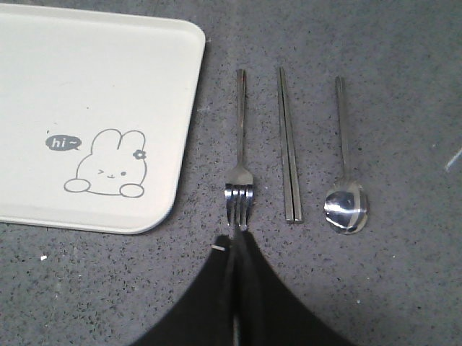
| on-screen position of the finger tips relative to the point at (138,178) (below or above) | below |
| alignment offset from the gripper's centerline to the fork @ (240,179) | 0.6 cm to the right, 5.3 cm down |
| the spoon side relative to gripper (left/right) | right |
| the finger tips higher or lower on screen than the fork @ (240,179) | lower |
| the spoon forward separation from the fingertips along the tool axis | 17.7 cm |
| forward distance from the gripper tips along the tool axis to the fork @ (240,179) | 19.4 cm |
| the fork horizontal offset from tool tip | 0.6 cm to the right |
